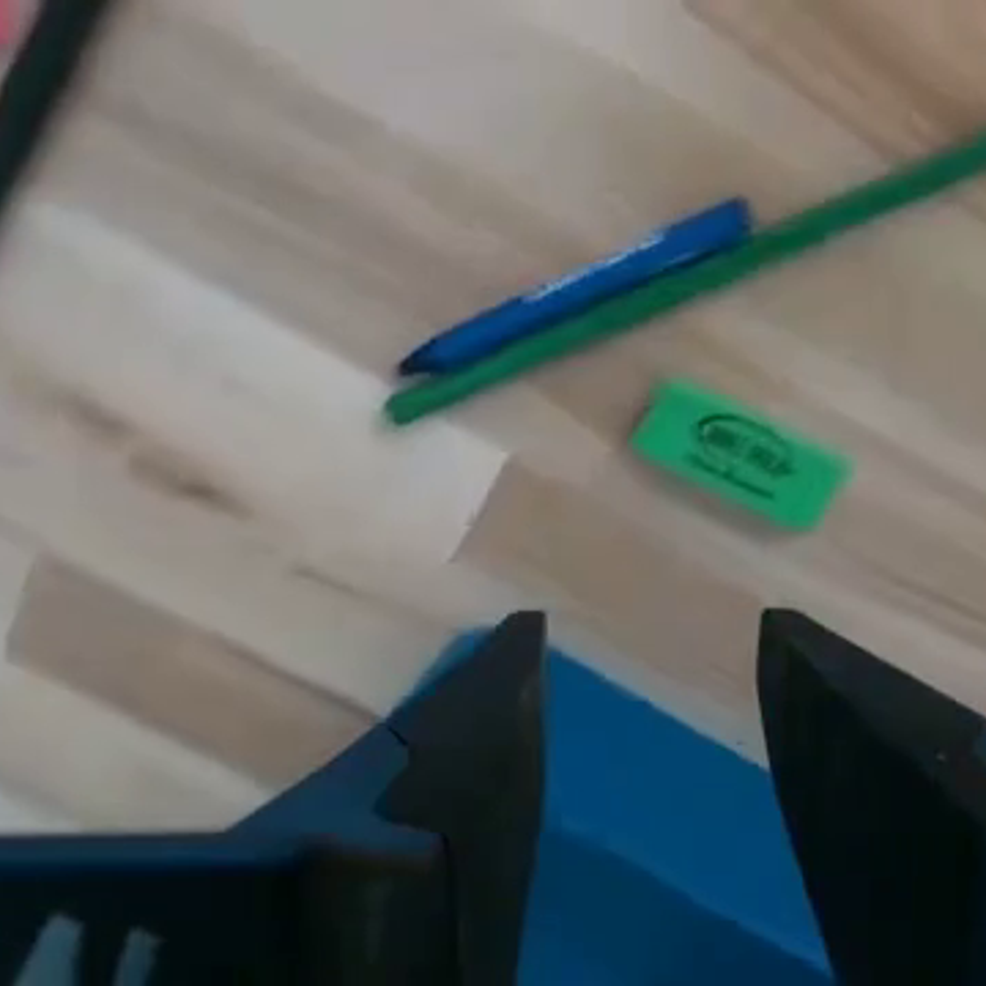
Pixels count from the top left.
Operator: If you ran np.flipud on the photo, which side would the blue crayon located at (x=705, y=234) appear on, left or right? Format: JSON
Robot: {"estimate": "right"}
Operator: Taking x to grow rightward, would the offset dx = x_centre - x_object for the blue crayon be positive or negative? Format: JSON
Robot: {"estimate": "negative"}
